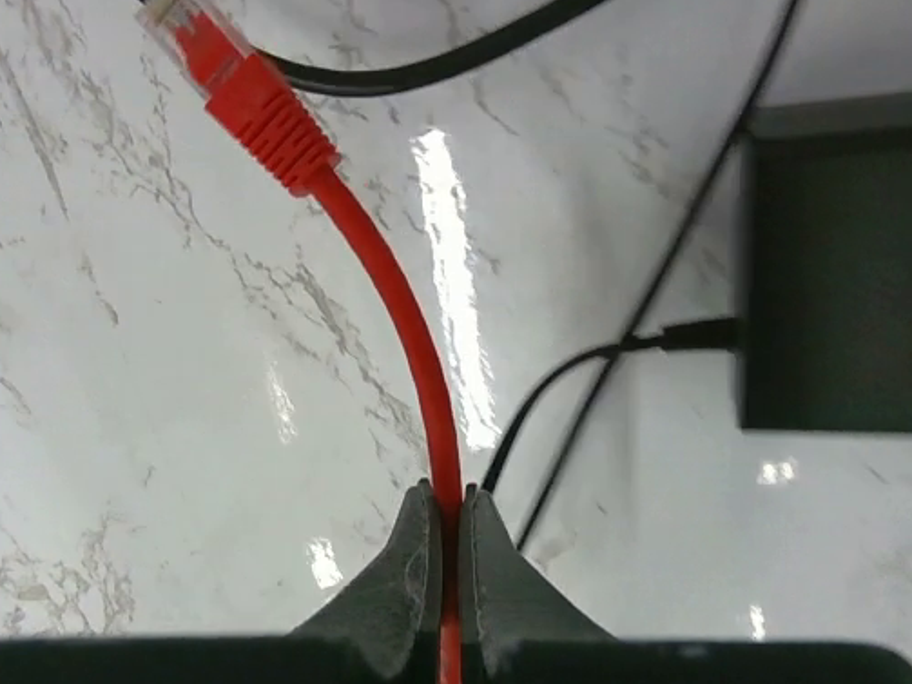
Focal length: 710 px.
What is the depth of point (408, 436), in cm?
21.5
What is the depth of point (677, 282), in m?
0.168
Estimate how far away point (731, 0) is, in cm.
13.7
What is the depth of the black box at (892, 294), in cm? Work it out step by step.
True span ≈ 6.1 cm
Edges: (892, 97), (892, 430)
Apparent span = 430 - 97 = 333 px
Distance from the camera = focal length × true span / apparent span = 710 × 6.1 / 333 = 13.0 cm
